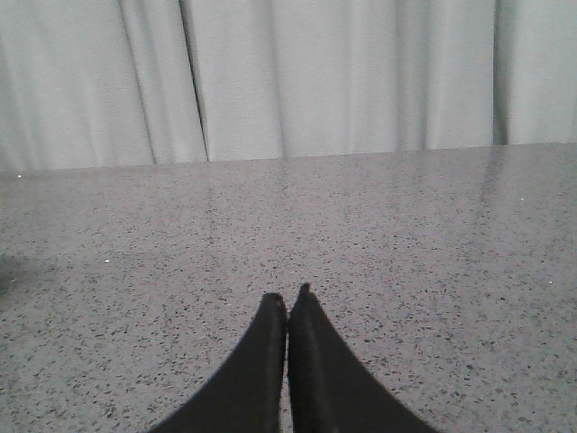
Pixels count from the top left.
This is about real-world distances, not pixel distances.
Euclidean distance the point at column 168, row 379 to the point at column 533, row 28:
590 mm
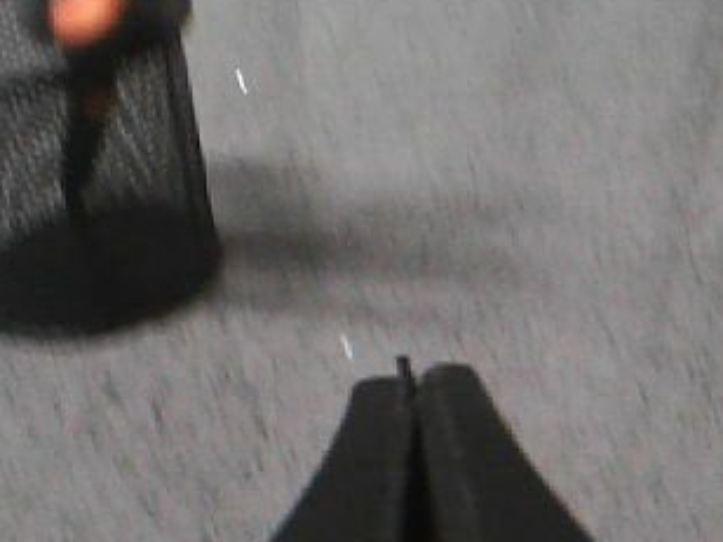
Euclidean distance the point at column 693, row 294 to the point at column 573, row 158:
92 mm
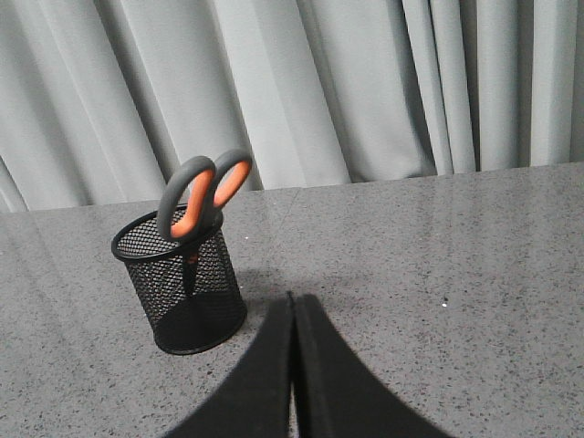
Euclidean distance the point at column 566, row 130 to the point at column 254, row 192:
406 mm
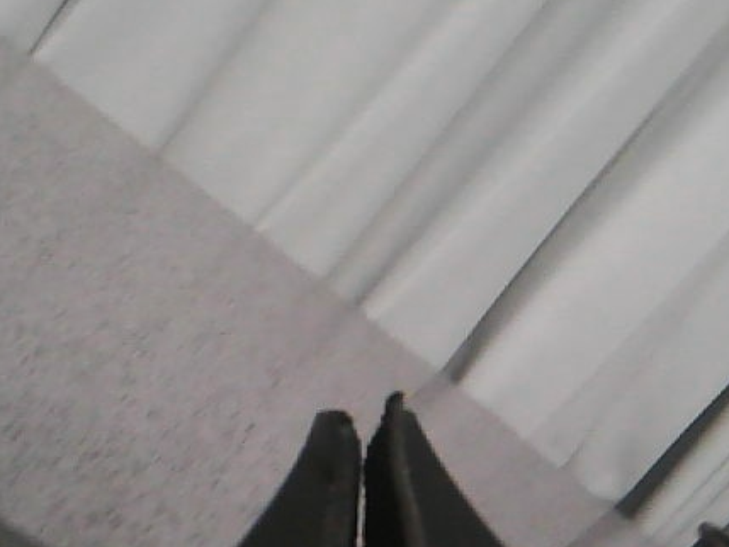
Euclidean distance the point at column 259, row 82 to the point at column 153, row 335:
274 mm
